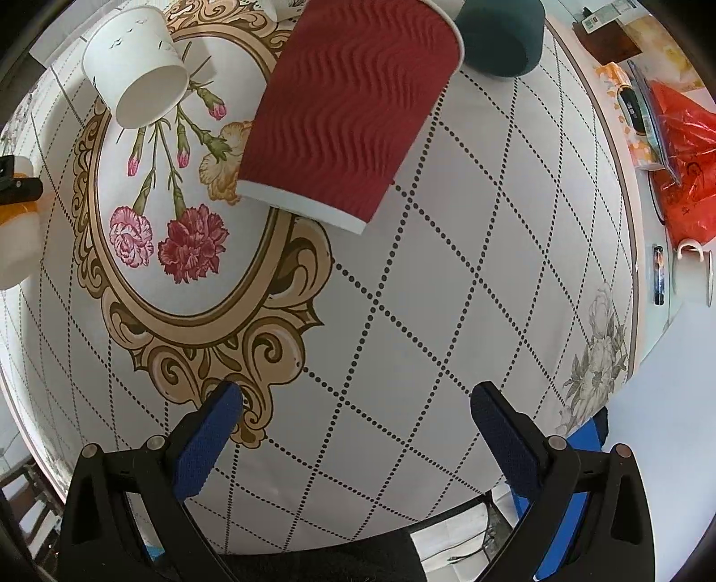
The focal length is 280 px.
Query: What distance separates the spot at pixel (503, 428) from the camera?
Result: 75 millimeters.
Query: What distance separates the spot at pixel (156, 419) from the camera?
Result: 149 millimeters.
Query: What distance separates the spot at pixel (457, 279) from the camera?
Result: 159 millimeters.
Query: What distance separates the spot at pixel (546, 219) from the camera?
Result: 162 millimeters.
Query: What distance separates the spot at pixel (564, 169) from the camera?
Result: 159 millimeters.
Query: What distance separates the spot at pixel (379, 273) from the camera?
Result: 153 millimeters.
